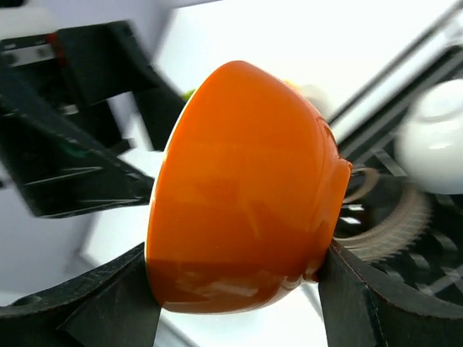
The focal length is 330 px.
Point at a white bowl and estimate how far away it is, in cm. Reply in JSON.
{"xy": [455, 147], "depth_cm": 28.0}
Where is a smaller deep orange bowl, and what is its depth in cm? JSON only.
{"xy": [249, 189], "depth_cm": 10.4}
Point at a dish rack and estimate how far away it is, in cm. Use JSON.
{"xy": [460, 262], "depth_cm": 33.1}
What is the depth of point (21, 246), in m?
0.793
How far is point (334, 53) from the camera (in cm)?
55.3
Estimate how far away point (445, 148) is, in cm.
28.6
